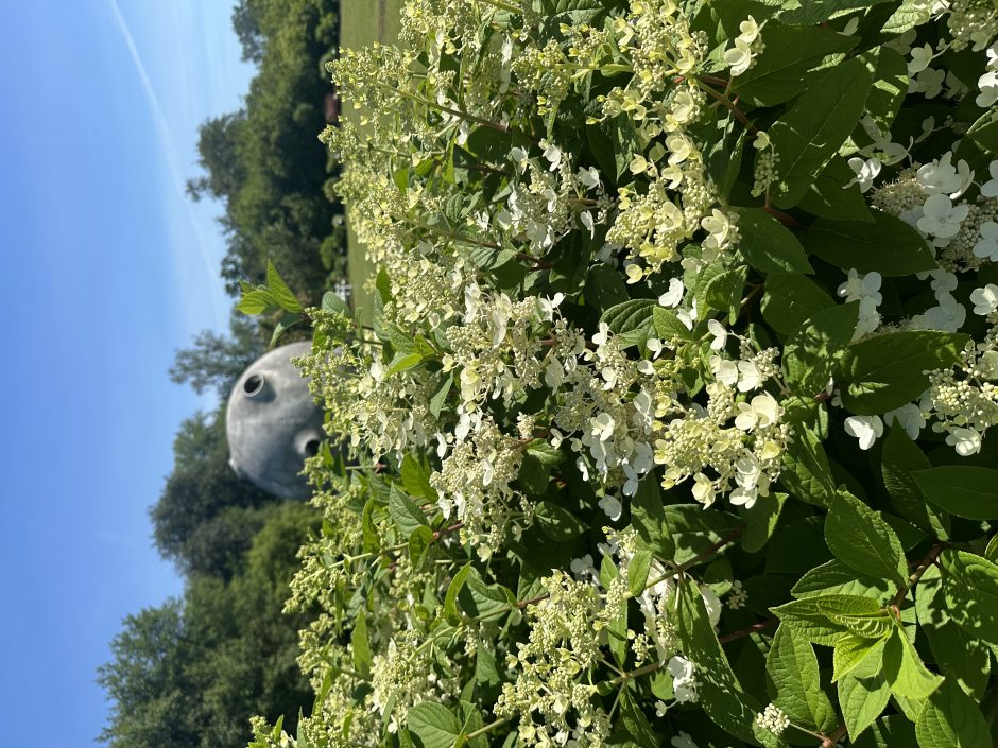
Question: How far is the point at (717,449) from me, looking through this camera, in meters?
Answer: Around 0.558 m

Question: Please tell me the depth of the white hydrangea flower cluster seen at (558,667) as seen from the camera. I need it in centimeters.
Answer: Around 69.7 cm

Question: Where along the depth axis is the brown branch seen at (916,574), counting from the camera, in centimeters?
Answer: Around 56.2 cm

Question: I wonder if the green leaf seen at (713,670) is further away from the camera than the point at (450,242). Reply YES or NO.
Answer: NO

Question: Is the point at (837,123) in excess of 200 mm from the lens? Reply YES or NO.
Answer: YES

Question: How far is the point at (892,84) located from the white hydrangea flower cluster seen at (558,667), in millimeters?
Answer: Around 510 mm

